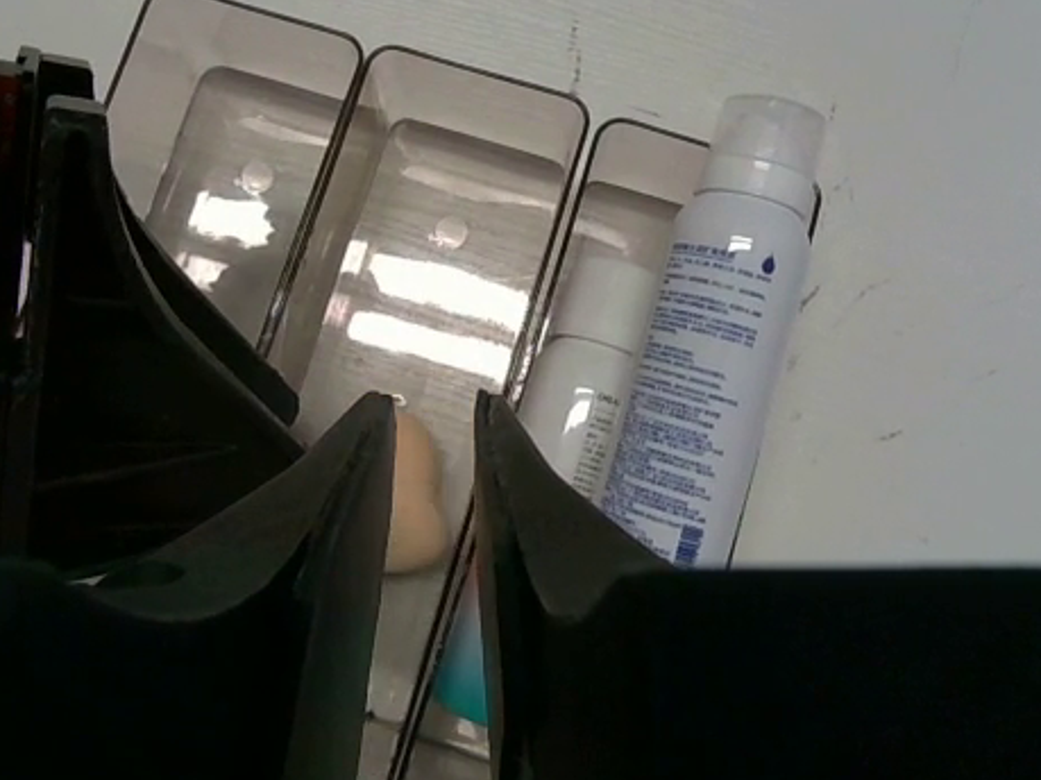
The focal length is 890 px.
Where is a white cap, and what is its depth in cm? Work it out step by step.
Pixel: (608, 293)
Opposite edges: (596, 342), (614, 260)
Apparent size = √((614 − 596)² + (342 − 260)²) = 84 px
Actual size ≈ 3.0 cm
Depth = focal length × actual size ÷ apparent size = 890 × 3.0 ÷ 84 = 31.8 cm
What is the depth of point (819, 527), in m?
0.331
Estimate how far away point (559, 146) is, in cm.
33.5
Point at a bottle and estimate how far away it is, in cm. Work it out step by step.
Pixel: (729, 302)
Opposite edges: (653, 312), (785, 346)
Apparent size = √((785 − 653)² + (346 − 312)²) = 136 px
Actual size ≈ 3.9 cm
Depth = focal length × actual size ÷ apparent size = 890 × 3.9 ÷ 136 = 25.5 cm
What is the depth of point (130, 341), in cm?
18.6
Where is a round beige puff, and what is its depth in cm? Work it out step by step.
Pixel: (416, 524)
Opposite edges: (416, 569), (425, 427)
Apparent size = √((425 − 416)² + (569 − 427)²) = 142 px
Actual size ≈ 5.1 cm
Depth = focal length × actual size ÷ apparent size = 890 × 5.1 ÷ 142 = 32.0 cm
